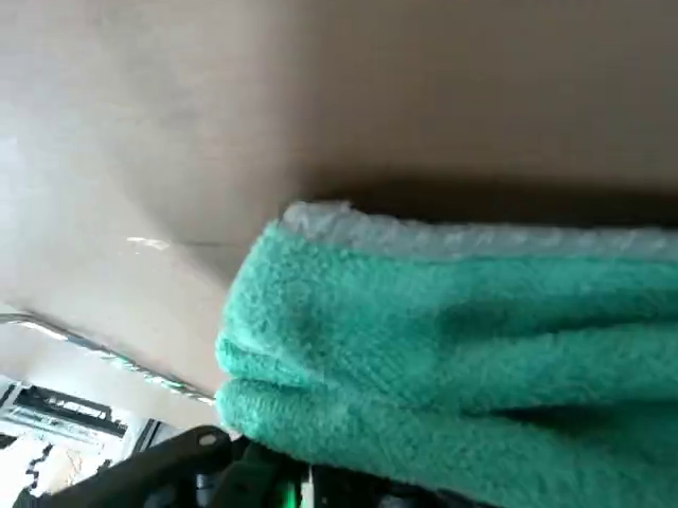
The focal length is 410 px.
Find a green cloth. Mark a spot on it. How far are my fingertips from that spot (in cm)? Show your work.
Where the fingertips would meet: at (319, 393), depth ≈ 15.6 cm
Green cloth: at (510, 383), depth ≈ 6.7 cm
Ahead = object depth - fingertip depth = 6.7 - 15.6 = -8.9 cm
Right of the fingertips ≈ 3.6 cm
Down from the fingertips ≈ -3.0 cm
Total distance = sqrt(ahead^2 + right^2 + down^2) = sqrt((-8.9)^2 + 3.6^2 + (-3.0)^2) = 10.1 cm
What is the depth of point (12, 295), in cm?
18.4
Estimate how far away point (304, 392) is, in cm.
8.2
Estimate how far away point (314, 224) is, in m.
0.074
